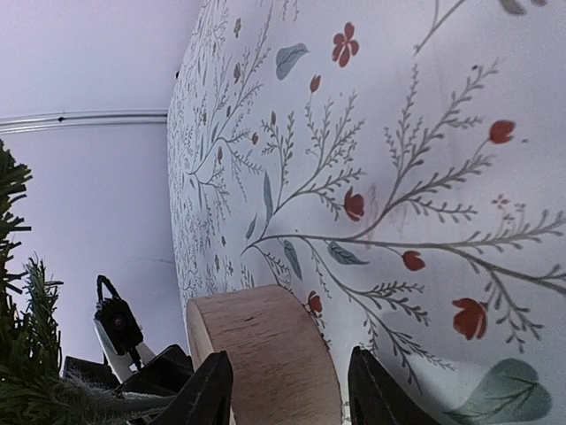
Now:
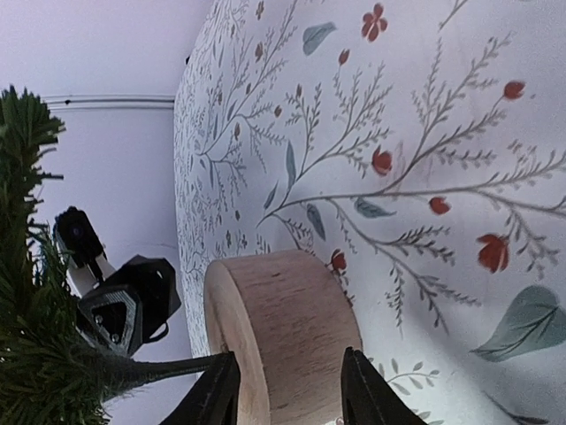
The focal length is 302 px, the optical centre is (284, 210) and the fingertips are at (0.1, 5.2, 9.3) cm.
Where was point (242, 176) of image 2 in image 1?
[226, 202]
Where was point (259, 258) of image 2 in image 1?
[235, 298]
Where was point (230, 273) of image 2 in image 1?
[202, 317]
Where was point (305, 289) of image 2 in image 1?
[279, 333]
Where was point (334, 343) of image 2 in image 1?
[308, 390]
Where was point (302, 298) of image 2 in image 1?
[275, 344]
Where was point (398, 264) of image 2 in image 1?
[371, 316]
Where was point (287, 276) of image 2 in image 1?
[261, 320]
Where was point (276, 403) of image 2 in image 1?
out of view
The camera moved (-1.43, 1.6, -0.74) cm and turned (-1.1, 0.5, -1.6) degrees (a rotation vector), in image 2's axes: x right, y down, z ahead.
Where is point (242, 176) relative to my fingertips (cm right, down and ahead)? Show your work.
Same point in image 1: (226, 202)
Lens distortion: small
Corrected for the turn = (226, 202) rotated by (1.1, -0.5, 1.6) degrees = (224, 195)
Parallax in y = 195 - 176 = 19 px
Pixels from centre = 195 - 210 = -15 px
Depth = (focal length * move down - pixels from centre * move ahead) / parallax = (302 * 1.6 - (-15) * (-0.74)) / 19 = (483.2 - 11.1) / 19 = 472.1 / 19 = 24.8 cm
Right of the camera = (x - centre x) * depth / focal length = (242 - 284) * 24.8 / 302 = -3.4 cm
Down from the camera = (y - centre y) * depth / focal length = (176 - 210) * 24.8 / 302 = -2.8 cm
From the fingertips = (right, down, depth) - fingertips = (-3.4, -2.8, 24.8) - (0.1, 5.2, 9.3) = (-3.5, -8.0, 15.5) cm
Between the fingers? no
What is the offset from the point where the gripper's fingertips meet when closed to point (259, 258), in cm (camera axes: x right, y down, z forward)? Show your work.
Same point in image 1: (235, 298)
Lens distortion: too large to triangulate
Depth ≈ 15.5 cm
Right of the camera = (x - centre x) * depth / focal length = (259 - 284) * 15.5 / 302 = -1.3 cm
Down from the camera = (y - centre y) * depth / focal length = (258 - 210) * 15.5 / 302 = 2.5 cm
From the fingertips = (right, down, depth) - fingertips = (-1.3, 2.5, 15.5) - (0.1, 5.2, 9.3) = (-1.4, -2.7, 6.2) cm
Between the fingers? no
